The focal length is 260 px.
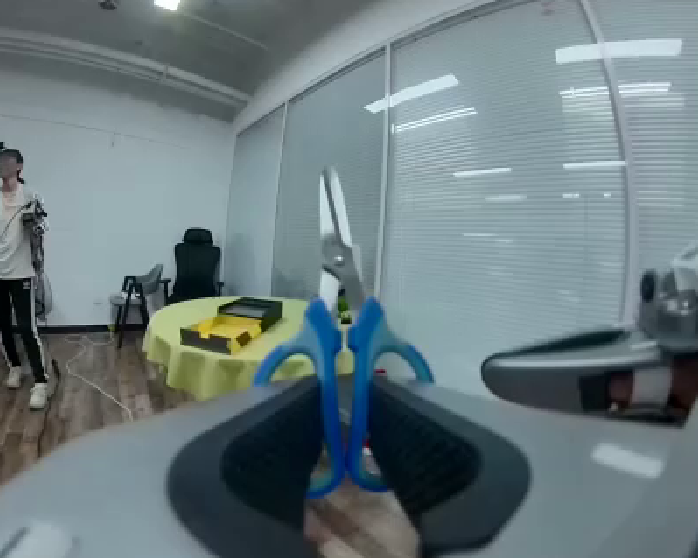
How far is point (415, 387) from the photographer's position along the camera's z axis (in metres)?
0.097

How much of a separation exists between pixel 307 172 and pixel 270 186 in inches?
20.38

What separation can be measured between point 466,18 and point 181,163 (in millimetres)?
2997

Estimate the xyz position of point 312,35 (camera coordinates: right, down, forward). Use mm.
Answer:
(-298, -2103, 1713)

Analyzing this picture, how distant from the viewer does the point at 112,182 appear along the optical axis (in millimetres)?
2018

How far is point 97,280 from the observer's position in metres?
2.079

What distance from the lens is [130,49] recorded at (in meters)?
1.604

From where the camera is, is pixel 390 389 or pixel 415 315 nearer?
pixel 390 389

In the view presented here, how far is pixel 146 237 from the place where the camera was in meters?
2.380

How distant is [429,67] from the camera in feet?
3.656

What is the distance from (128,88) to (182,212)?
61.91 inches

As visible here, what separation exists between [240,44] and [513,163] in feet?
10.081

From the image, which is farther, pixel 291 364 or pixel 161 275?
pixel 161 275

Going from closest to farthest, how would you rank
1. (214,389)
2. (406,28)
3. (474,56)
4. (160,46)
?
(214,389) → (474,56) → (406,28) → (160,46)

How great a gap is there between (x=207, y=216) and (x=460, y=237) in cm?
282.3

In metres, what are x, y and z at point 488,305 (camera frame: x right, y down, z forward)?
(0.580, 0.118, 1.039)

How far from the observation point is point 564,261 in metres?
0.840

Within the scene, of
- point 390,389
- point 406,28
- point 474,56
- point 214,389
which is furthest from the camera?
point 406,28

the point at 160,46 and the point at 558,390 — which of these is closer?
the point at 558,390

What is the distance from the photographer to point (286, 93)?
197.4 centimetres

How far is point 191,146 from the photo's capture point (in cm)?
252.9

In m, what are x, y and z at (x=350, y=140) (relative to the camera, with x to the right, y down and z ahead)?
(0.018, -0.864, 1.511)

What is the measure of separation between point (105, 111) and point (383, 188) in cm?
301.5
